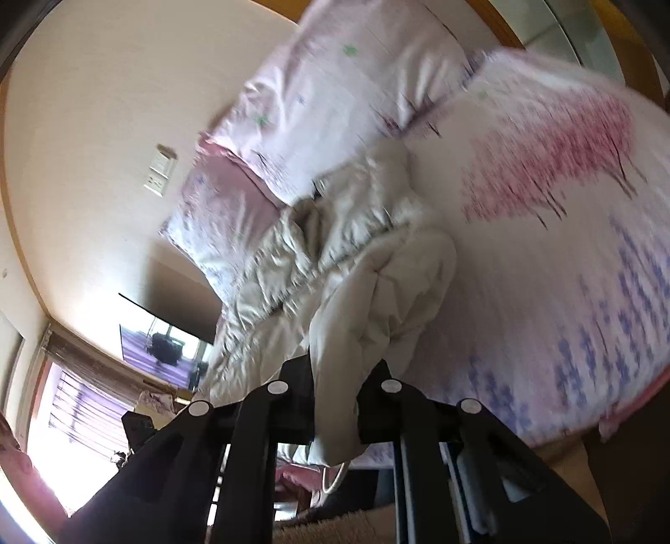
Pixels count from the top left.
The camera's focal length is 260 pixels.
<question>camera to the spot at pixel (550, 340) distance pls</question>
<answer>Roughly 121 mm from the viewpoint.</answer>
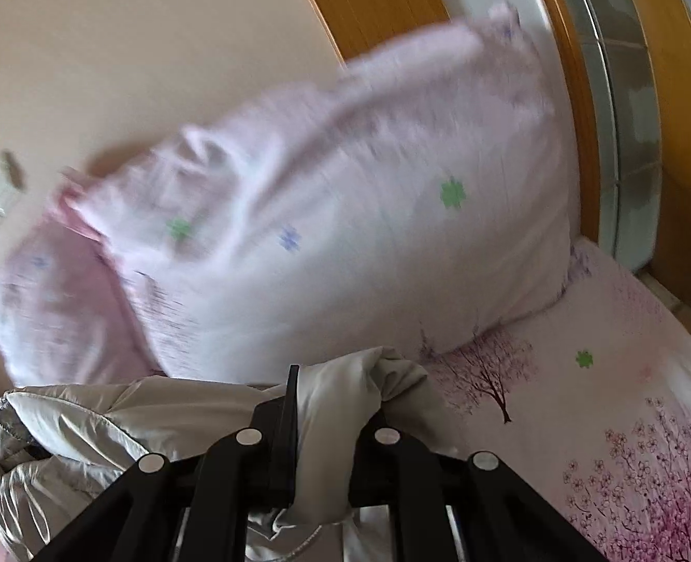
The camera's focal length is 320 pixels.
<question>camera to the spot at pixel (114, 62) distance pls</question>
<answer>Roughly 260 mm from the viewpoint.</answer>
